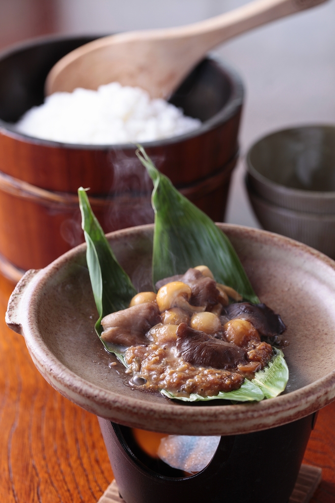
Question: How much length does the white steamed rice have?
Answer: approx. 15.3 centimeters

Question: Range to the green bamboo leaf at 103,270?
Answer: approx. 48.3 centimeters

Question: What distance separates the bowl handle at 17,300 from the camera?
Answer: approx. 45.1 centimeters

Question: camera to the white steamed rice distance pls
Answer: approx. 67.9 centimeters

